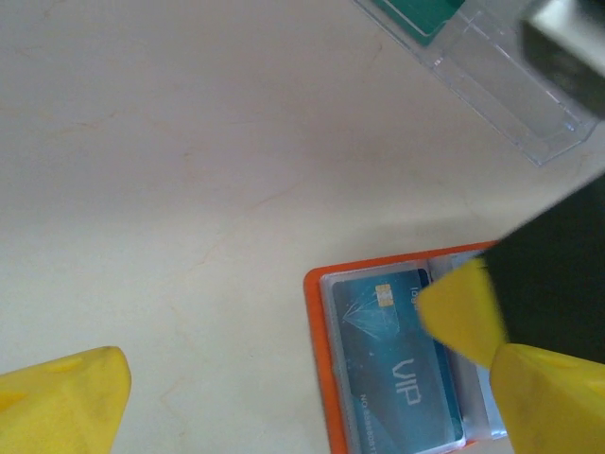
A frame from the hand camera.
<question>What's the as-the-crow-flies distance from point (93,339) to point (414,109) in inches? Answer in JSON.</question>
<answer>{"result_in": 8.6}</answer>
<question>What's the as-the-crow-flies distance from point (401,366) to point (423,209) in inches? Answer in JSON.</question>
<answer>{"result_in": 3.5}</answer>
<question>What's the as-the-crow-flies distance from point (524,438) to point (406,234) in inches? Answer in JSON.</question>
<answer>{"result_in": 5.5}</answer>
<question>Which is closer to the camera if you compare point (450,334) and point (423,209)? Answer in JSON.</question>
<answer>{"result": "point (450,334)"}</answer>
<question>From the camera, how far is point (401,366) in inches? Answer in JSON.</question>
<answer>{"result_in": 7.2}</answer>
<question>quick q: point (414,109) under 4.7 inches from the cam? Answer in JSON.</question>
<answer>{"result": false}</answer>
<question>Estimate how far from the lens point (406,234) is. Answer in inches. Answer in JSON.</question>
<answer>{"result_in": 8.4}</answer>
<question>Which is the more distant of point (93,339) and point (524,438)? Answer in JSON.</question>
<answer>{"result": "point (93,339)"}</answer>
